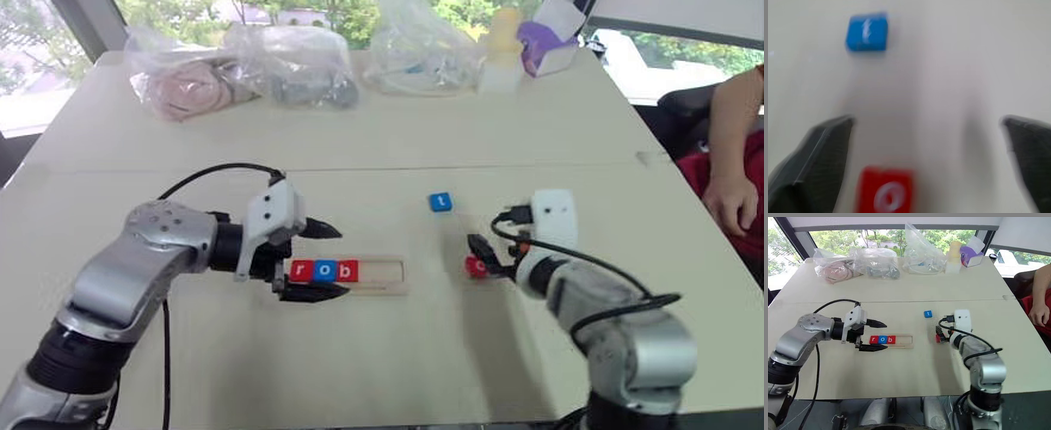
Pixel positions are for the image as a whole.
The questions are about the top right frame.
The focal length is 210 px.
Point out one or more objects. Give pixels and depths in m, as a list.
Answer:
- block (885, 197): 0.105 m

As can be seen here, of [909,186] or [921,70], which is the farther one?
[921,70]

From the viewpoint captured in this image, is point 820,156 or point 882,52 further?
point 882,52

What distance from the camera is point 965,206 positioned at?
0.113 m

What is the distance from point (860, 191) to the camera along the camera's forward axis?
0.107 metres

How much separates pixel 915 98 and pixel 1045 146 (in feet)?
0.294

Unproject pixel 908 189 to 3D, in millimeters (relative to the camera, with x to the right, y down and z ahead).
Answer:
(-1, 43, 108)

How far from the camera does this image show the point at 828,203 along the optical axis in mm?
68

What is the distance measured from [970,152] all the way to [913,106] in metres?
0.047

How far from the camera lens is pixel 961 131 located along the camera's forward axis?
13.3 centimetres

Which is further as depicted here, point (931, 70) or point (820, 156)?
point (931, 70)

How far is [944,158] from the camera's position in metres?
0.126

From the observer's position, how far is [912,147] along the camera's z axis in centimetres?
13.1

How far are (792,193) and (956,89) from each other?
11.6 cm

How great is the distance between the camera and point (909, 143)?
0.434ft

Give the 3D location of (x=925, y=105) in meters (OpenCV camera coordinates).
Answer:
(0.011, -0.001, 0.144)

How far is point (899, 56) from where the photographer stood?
163 mm

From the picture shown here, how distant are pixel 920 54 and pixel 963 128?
6.6 cm
